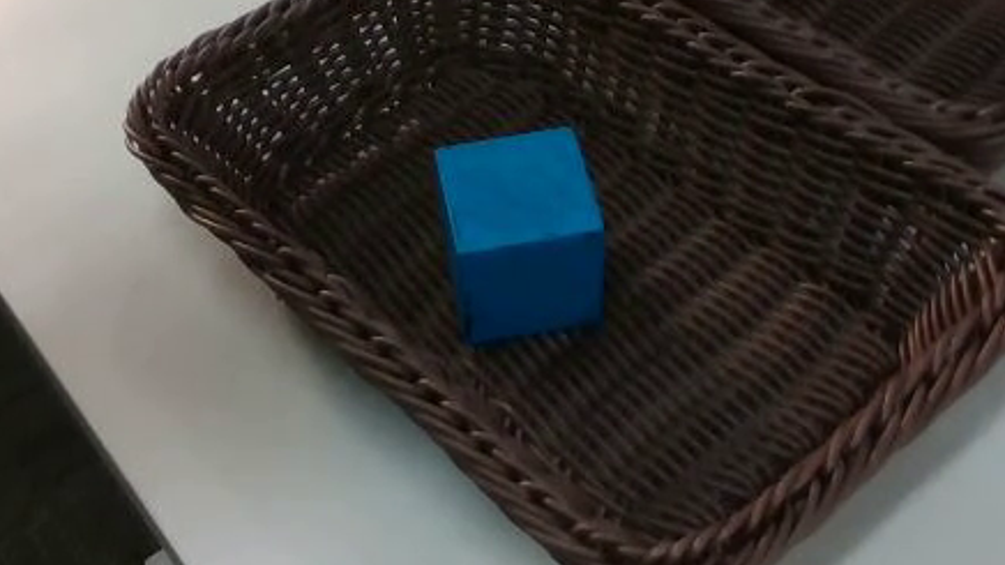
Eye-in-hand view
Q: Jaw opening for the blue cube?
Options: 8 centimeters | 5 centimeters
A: 5 centimeters
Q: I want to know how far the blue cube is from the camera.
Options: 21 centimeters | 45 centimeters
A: 45 centimeters
